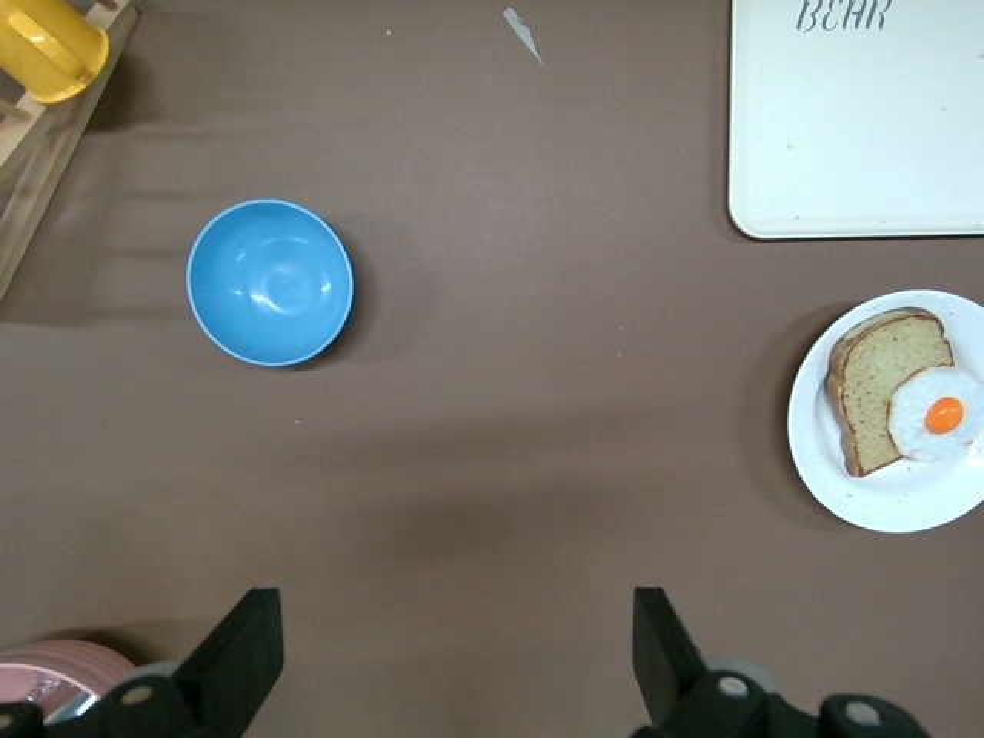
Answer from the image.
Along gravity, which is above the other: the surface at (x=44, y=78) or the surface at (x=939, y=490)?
surface at (x=44, y=78)
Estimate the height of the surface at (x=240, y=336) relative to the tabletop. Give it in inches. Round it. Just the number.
1
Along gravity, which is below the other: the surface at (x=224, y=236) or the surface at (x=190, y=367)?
surface at (x=190, y=367)
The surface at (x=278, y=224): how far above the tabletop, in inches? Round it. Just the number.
1
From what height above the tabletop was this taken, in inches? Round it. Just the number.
21
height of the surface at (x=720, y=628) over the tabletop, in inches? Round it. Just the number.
0
